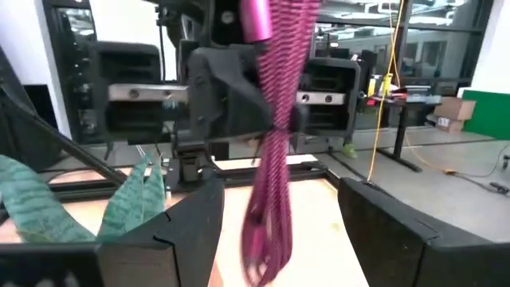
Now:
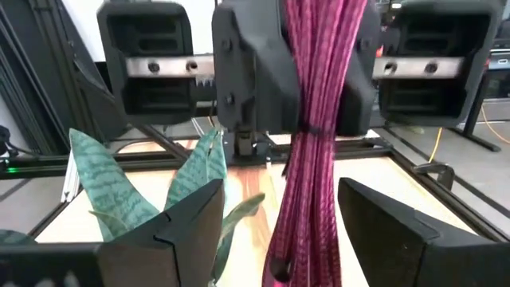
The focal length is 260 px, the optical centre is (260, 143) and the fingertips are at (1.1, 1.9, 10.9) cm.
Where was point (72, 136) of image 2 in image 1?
[0, 162]
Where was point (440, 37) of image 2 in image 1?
[331, 80]
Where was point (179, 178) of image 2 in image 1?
[116, 200]
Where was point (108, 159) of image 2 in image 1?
[40, 185]
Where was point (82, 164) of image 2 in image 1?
[8, 190]
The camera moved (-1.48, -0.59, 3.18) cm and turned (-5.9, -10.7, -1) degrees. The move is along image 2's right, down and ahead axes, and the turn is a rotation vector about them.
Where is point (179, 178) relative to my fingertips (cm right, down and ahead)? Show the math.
Same point in image 1: (116, 200)
Lens distortion: small
With the camera's turn undone = (116, 200) rotated by (5.9, 10.7, 1) degrees = (175, 167)
Parallax in y = 167 - 178 = -11 px
Pixels from centre = 167 - 143 = 24 px
Depth = (focal length · move down - pixels from centre · move ahead) / parallax = (260 · (-0.59) - 24 · 3.18) / (-11) = (-153.4 - 76.32) / (-11) = -229.72 / (-11) = 20.9 cm
Right of the camera = (x - centre x) · depth / focal length = (179 - 260) · 20.9 / 260 = -6.5 cm
Down from the camera = (y - centre y) · depth / focal length = (178 - 143) · 20.9 / 260 = 2.8 cm
From the fingertips = (right, down, depth) - fingertips = (-6.5, 2.8, 20.9) - (1.1, 1.9, 10.9) = (-7.6, 0.9, 10.0) cm
Is that point where the fingertips would close? no
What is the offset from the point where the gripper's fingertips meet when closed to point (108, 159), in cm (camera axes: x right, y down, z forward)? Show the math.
Same point in image 1: (40, 185)
Lens distortion: small
With the camera's turn undone = (40, 185) rotated by (5.9, 10.7, 1) degrees = (114, 151)
Parallax in y = 151 - 159 = -8 px, too small to triangulate
Depth by eye ≈ 21.5 cm
Right of the camera ≈ -12.7 cm
Down from the camera ≈ 1.4 cm
From the fingertips = (right, down, depth) - fingertips = (-12.7, 1.4, 21.5) - (1.1, 1.9, 10.9) = (-13.8, -0.5, 10.6) cm
Is that point where the fingertips would close? no
